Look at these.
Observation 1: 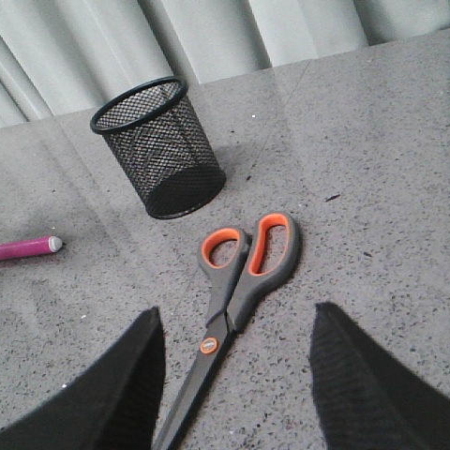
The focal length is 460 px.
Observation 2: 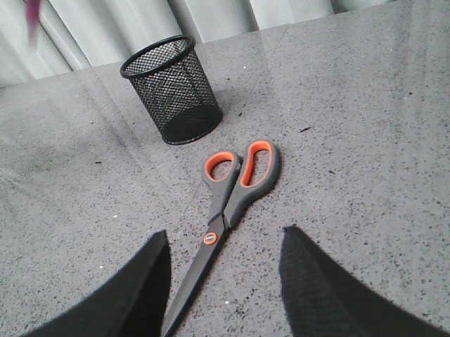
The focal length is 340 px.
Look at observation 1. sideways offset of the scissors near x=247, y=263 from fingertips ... 0.6 cm right
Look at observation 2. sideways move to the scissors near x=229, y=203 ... 0.3 cm right
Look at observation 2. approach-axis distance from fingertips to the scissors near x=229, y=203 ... 15.8 cm
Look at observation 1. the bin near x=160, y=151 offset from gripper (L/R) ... 6.3 cm left
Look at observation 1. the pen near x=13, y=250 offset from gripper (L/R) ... 21.4 cm left
